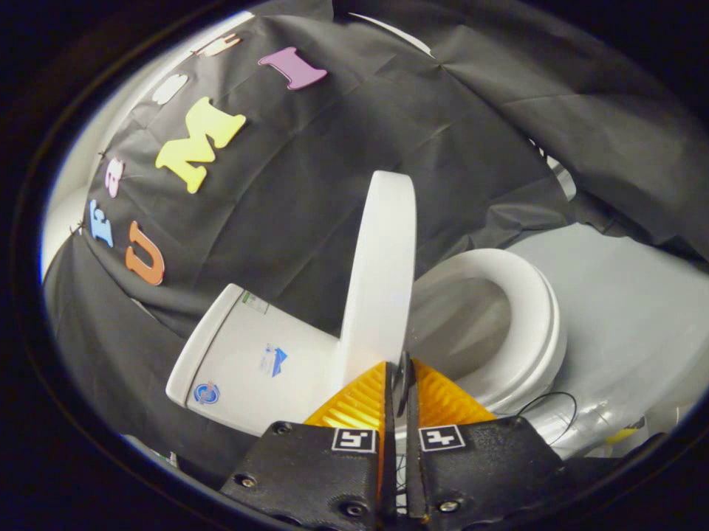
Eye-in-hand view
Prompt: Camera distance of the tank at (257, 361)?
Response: 42.6 centimeters

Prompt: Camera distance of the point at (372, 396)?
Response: 9.9 centimeters

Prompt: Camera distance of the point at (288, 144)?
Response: 81.8 centimeters

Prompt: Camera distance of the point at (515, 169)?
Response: 73.7 centimeters

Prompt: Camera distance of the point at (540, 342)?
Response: 19.9 centimeters

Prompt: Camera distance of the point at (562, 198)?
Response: 67.9 centimeters

